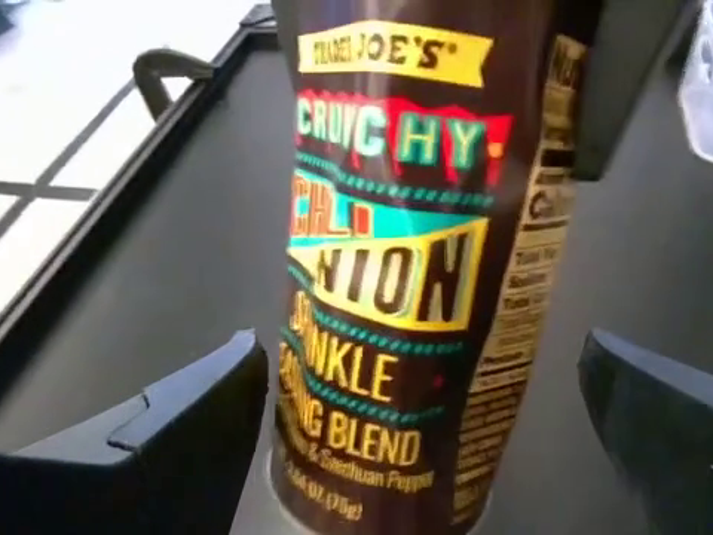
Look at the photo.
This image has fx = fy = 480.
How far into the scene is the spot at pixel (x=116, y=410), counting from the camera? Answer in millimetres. About 70 mm.
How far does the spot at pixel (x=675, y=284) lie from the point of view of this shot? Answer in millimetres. 322 mm or so.
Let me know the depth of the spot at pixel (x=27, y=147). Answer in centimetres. 215 cm, roughly.
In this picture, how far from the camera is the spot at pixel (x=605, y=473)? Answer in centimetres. That's 25 cm.
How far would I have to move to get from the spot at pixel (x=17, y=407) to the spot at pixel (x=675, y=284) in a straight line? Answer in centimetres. It comes to 45 cm.
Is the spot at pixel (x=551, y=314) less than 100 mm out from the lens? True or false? False.
